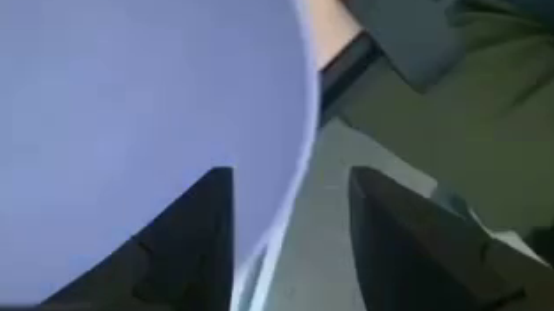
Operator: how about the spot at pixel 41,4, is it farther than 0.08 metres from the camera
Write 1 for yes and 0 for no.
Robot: 1
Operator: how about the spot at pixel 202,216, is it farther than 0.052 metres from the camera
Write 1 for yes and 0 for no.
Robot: 1
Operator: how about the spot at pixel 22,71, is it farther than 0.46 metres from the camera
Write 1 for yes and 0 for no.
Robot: 0
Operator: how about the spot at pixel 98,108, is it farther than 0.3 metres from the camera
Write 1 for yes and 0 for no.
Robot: 0
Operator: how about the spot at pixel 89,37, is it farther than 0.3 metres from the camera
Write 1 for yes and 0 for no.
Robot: 0
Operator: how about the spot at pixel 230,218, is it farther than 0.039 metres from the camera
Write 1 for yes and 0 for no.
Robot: 1
